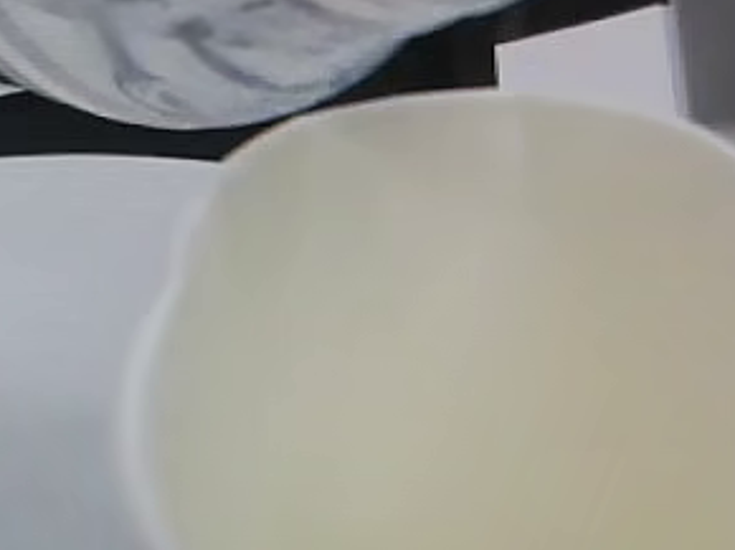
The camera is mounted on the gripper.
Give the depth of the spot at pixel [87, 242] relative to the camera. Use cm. About 40.4 cm.
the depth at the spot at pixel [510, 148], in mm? Roughly 114 mm from the viewpoint.
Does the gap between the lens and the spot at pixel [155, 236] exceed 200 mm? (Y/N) Y
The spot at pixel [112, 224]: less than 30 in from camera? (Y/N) Y
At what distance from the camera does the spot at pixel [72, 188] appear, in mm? About 436 mm from the camera.
